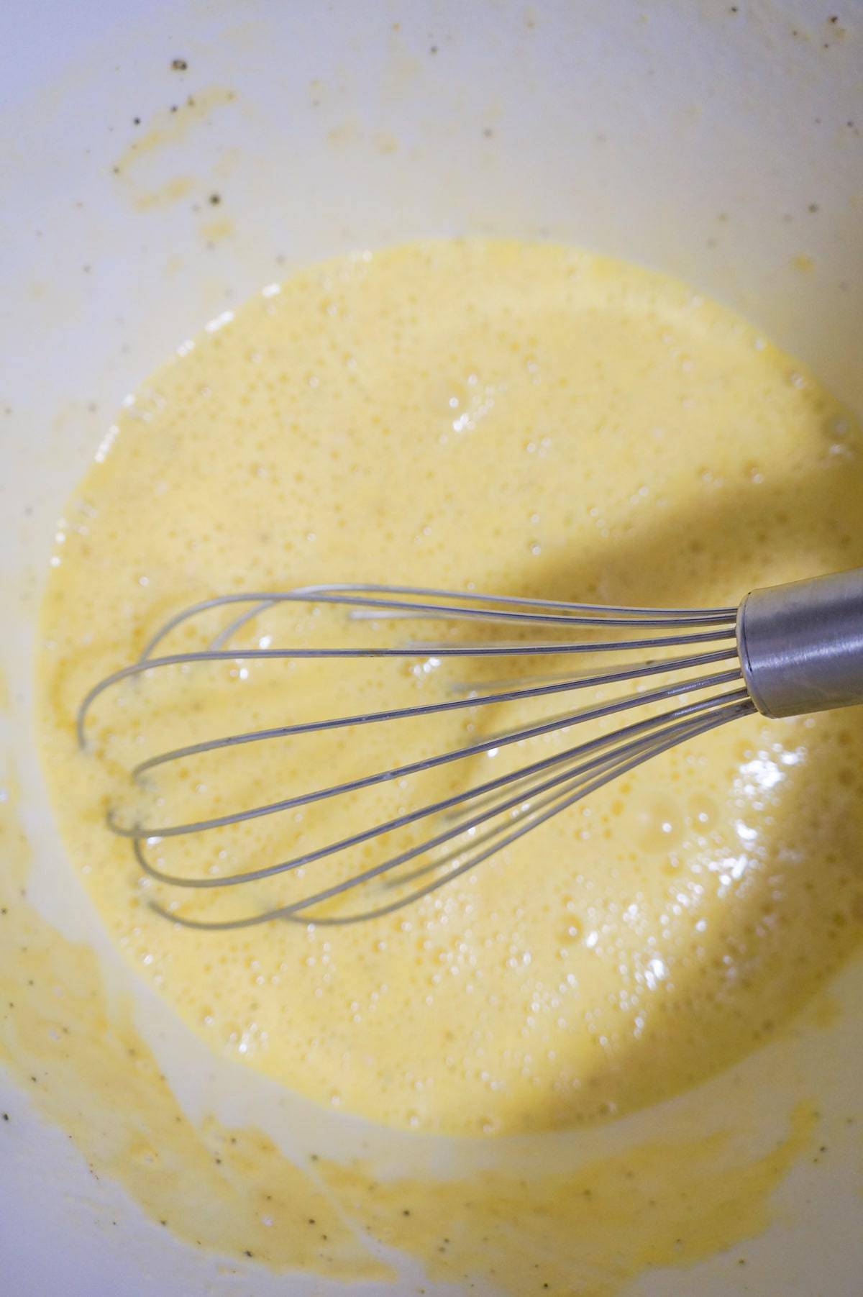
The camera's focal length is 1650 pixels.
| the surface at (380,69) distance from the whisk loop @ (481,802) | 0.155 m. |
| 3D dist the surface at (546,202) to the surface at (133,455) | 0.107 m. |
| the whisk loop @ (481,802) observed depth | 0.343 m. |
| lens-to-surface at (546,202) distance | 0.362 m. |
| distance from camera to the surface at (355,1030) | 0.345 m. |
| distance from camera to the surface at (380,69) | 0.345 m. |
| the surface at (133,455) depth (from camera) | 0.366 m. |
